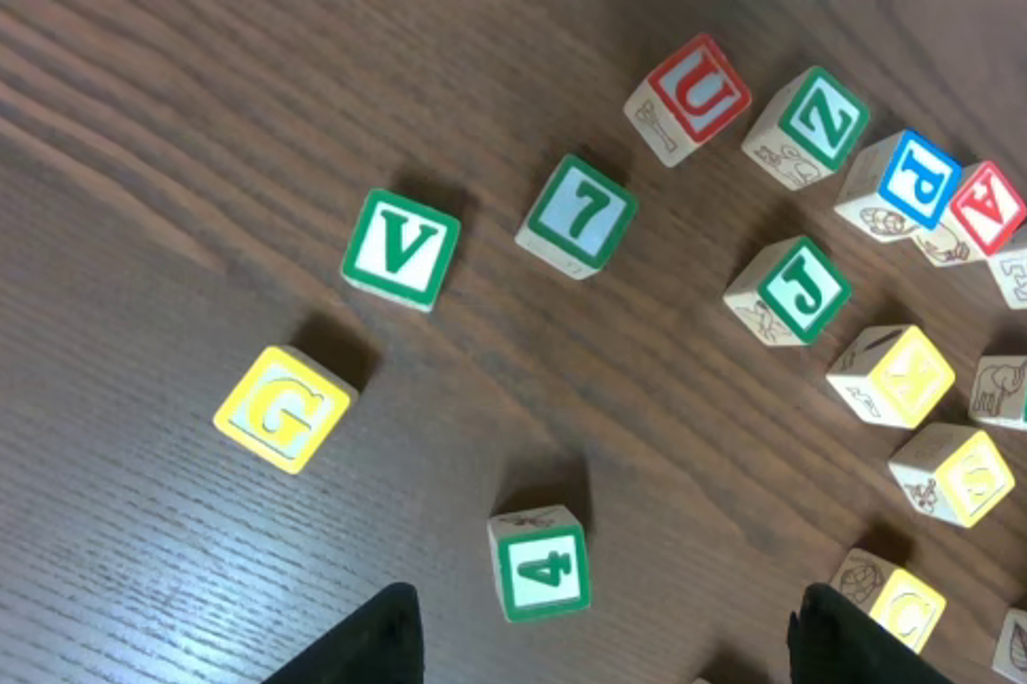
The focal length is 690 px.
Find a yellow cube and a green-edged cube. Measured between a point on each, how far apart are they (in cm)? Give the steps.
Yellow cube: at (280, 414), depth ≈ 21.1 cm
Green-edged cube: at (407, 234), depth ≈ 21.8 cm
Offset across the image ≈ 6.8 cm
Depth offset = 21.8 - 21.1 = 0.7 cm
Distance = √(offset across the image² + depth offset²) = √(6.8² + 0.7²) = 6.8 cm
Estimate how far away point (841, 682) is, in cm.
7.7
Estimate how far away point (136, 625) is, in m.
0.230
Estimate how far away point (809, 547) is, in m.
0.293
